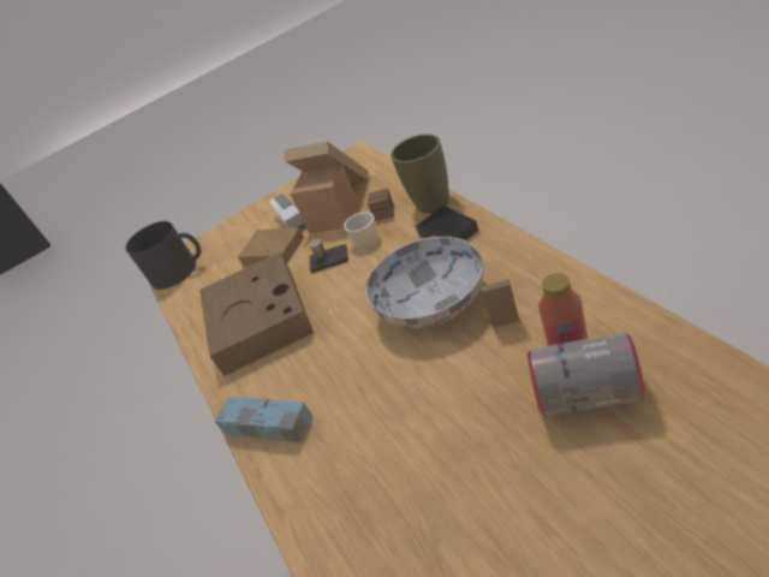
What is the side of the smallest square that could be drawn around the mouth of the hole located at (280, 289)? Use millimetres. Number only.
28

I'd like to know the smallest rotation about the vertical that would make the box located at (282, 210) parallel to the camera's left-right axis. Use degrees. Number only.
63

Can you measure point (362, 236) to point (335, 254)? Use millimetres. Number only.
57

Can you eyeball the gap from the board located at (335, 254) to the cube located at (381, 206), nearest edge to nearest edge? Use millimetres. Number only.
74

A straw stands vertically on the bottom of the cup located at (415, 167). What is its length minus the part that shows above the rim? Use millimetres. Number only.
108

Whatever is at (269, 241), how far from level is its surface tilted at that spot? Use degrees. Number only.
0

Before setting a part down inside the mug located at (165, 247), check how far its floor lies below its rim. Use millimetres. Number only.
80

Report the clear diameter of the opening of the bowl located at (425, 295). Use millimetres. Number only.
165

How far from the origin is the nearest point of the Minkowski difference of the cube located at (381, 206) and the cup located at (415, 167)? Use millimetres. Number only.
34

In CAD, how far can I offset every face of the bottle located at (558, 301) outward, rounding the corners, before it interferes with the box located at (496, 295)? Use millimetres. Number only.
55

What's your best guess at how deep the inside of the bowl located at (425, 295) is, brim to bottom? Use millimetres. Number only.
49

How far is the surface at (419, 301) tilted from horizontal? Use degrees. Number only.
0

